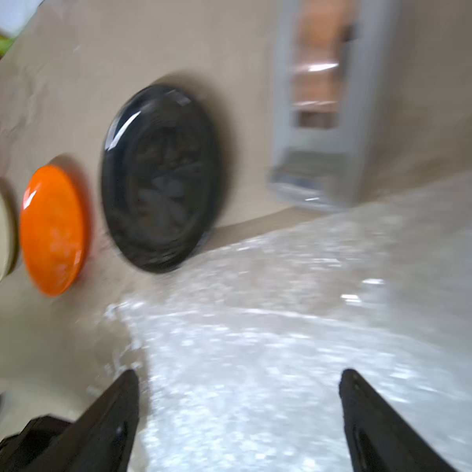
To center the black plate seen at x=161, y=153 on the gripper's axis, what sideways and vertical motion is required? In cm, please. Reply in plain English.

To center the black plate seen at x=161, y=153 on the tool axis, the gripper moves 7.1 cm to the left and 4.2 cm up.

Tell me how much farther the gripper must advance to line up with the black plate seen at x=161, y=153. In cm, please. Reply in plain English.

Depth-wise, along the approach, the black plate seen at x=161, y=153 lies in front of the fingers by 18.5 cm.

